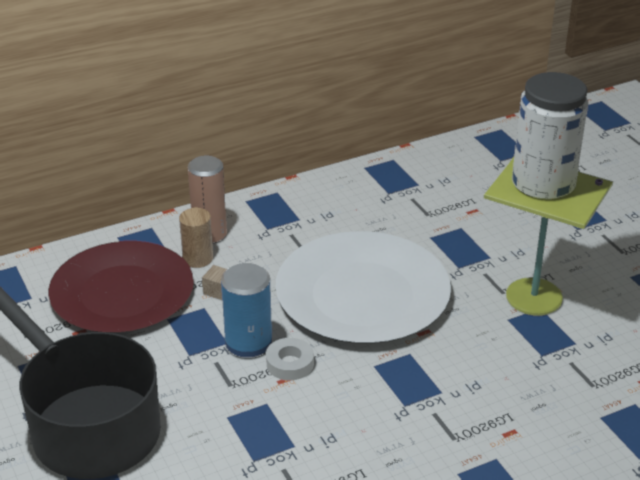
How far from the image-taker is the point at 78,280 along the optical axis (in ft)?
5.965

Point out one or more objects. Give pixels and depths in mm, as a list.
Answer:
- jar [550,135]: 1588 mm

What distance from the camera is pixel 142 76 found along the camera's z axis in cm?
214.8

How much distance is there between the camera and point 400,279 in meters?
1.826

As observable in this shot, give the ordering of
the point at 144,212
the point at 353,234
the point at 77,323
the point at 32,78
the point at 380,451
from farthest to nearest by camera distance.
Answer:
1. the point at 144,212
2. the point at 32,78
3. the point at 353,234
4. the point at 77,323
5. the point at 380,451

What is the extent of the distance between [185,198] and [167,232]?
1.379 feet

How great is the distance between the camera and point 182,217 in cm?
182.1

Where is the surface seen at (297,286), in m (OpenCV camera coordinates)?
(-0.033, 0.068, 1.801)

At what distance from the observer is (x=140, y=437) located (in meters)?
1.519

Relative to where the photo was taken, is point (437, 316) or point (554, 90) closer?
point (554, 90)

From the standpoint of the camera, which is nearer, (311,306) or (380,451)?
(380,451)

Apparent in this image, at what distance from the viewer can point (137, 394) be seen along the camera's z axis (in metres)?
1.632

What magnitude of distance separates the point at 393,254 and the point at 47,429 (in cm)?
62.0

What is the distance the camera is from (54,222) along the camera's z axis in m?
2.233

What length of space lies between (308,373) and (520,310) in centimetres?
33.1

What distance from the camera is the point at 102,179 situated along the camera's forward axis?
2229 mm

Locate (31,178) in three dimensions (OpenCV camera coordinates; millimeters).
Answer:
(-508, -108, 2160)

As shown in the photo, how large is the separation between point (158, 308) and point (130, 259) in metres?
0.129
